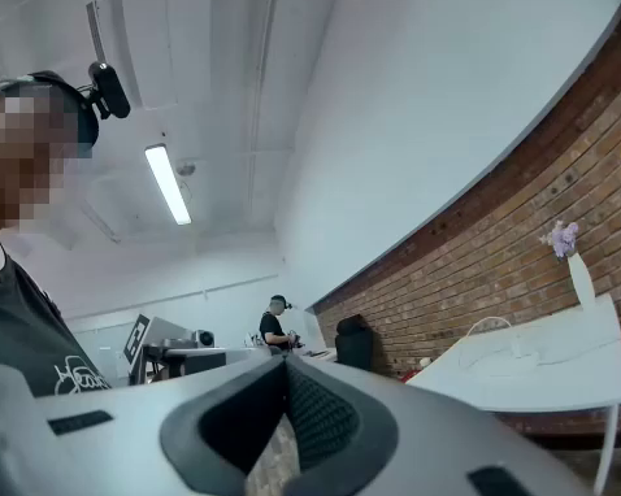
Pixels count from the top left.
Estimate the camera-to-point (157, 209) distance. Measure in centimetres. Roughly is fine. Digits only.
260
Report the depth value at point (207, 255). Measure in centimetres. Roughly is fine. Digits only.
311
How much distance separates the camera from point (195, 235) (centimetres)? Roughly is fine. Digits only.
320
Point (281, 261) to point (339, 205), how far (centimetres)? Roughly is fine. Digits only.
202
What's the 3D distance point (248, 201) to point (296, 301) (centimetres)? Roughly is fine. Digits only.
181
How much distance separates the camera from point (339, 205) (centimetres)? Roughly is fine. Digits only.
171
